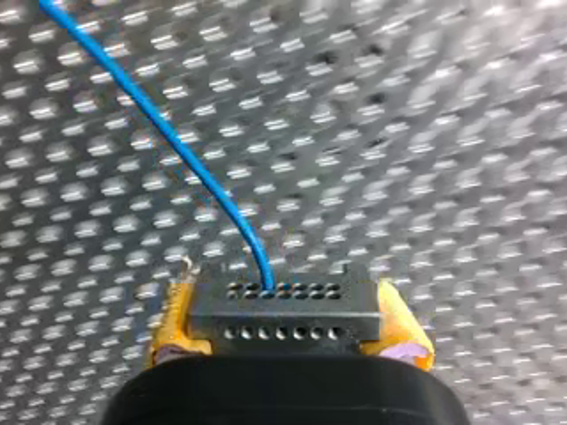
Q: Could you estimate how far the black connector at (284, 314) is from the camera? Give it in cm. Tell me briefly.
A: 10.9 cm.
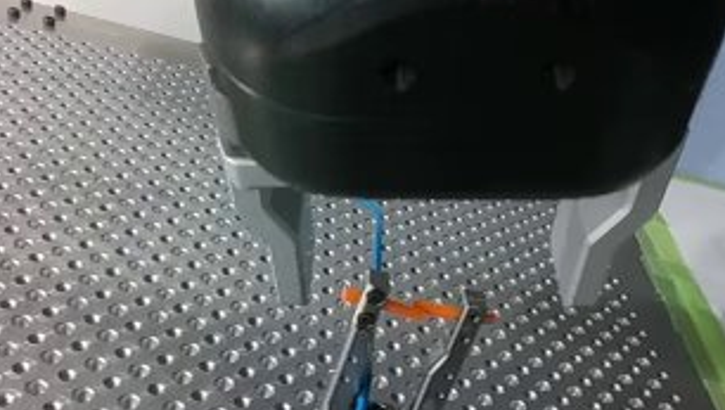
Q: Could you estimate how far the spot at (271, 290) is from the camera? Give it in cm. Tell me briefly.
A: 42.6 cm.
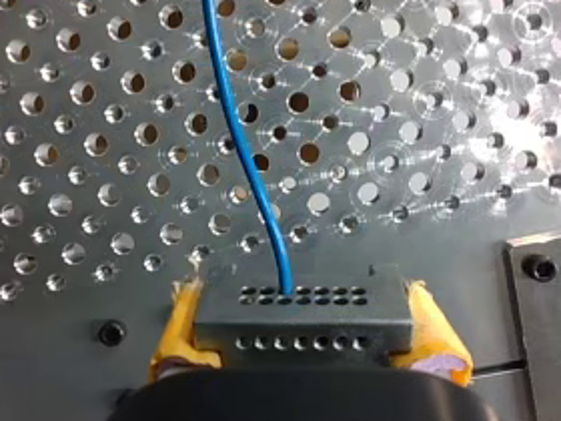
Q: Could you estimate how far the spot at (13, 263) is from the camera? Give it in cm. Tell me briefly.
A: 24.5 cm.
